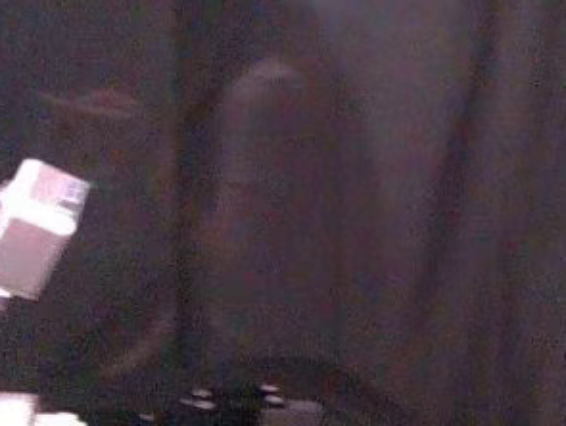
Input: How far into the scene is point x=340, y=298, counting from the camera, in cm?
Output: 88.6
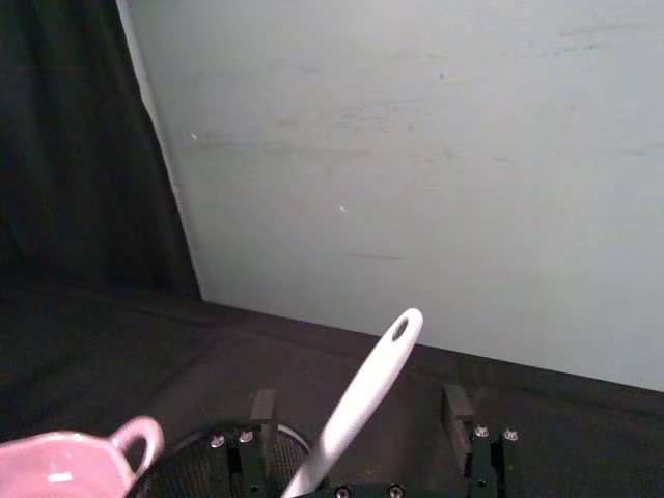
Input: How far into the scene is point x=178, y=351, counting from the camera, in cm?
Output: 45.7
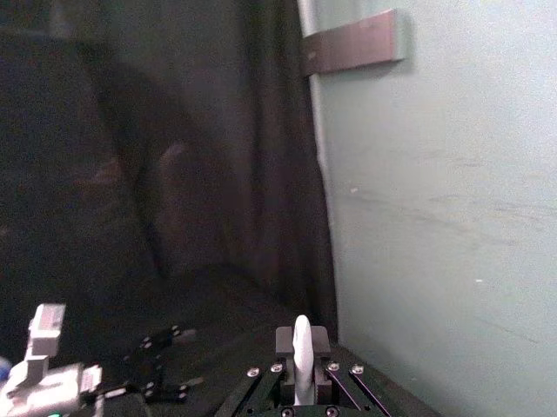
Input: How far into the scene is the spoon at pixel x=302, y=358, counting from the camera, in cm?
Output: 13.8
